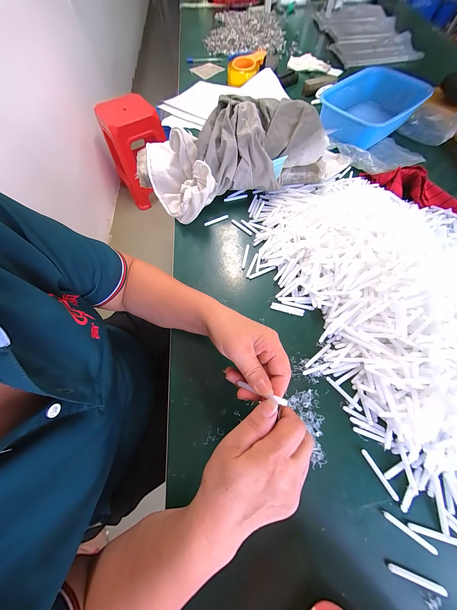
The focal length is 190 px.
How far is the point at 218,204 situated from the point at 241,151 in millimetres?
114

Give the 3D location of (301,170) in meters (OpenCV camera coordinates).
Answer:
(0.173, -0.318, 0.455)

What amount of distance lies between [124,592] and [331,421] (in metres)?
0.285

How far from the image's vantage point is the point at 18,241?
17.0cm

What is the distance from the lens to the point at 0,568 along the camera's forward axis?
0.424 feet

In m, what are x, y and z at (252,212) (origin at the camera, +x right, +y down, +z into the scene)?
(0.056, -0.212, 0.444)

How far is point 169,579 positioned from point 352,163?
2.627ft

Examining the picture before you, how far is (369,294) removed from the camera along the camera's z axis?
1.045ft

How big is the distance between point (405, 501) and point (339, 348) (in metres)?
0.196

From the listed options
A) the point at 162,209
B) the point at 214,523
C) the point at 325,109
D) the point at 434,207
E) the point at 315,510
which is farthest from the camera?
the point at 162,209

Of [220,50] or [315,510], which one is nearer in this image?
[315,510]

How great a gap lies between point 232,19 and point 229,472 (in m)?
1.579

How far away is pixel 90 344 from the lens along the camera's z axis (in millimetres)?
220

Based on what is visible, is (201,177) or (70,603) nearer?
(70,603)

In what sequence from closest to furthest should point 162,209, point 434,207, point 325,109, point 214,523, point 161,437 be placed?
1. point 214,523
2. point 161,437
3. point 434,207
4. point 325,109
5. point 162,209

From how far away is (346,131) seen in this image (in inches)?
20.12

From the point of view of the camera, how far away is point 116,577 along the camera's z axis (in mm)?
191

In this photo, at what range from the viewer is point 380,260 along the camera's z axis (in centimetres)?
32.8

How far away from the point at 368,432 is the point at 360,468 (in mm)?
48

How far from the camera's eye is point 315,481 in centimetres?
25.5

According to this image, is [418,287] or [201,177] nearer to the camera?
[418,287]

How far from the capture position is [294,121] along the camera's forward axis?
39.7 cm

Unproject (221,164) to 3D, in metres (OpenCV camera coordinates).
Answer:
(-0.014, -0.285, 0.391)
